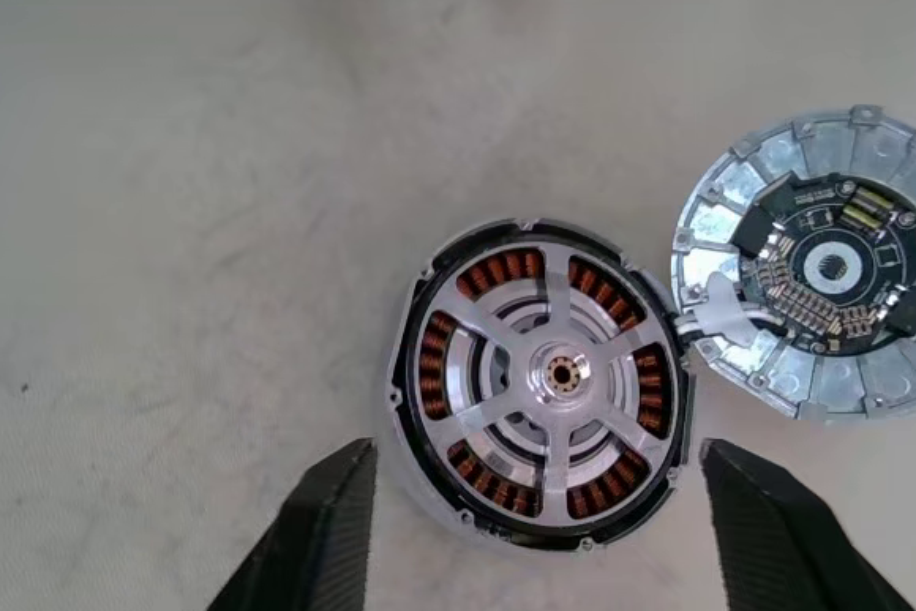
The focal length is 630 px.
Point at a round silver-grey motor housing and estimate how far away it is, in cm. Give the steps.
Location: (831, 247)
Opposite edges: (829, 111), (829, 419)
Size in pixels = 419 - 111 = 308 px
Actual size ≈ 8.7 cm
Depth = focal length * actual size / size in pixels = 630 * 8.7 / 308 = 17.8 cm
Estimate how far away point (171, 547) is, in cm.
15.1
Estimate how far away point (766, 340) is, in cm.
17.6
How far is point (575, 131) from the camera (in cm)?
21.9
